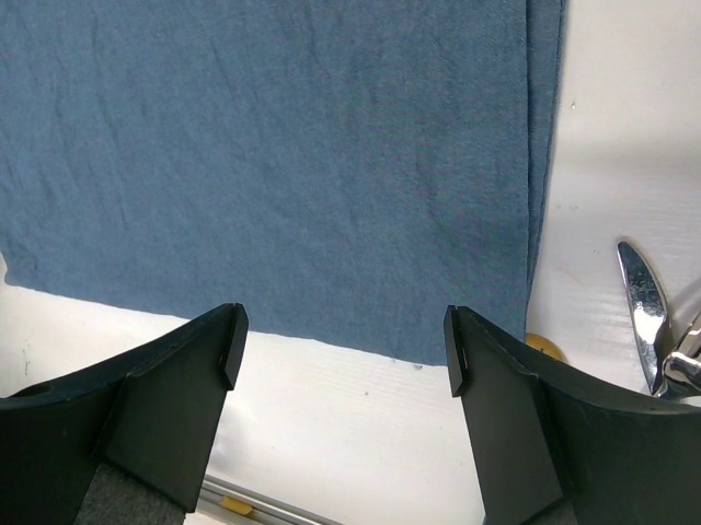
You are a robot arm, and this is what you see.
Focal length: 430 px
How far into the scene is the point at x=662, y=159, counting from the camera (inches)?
approx. 7.2 in
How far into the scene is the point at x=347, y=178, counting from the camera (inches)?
approx. 9.5 in
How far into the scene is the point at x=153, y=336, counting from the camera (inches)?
approx. 14.5 in
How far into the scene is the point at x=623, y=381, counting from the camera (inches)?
approx. 8.7 in
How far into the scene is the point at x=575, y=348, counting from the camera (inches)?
approx. 8.9 in
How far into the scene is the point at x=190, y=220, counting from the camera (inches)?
approx. 11.8 in
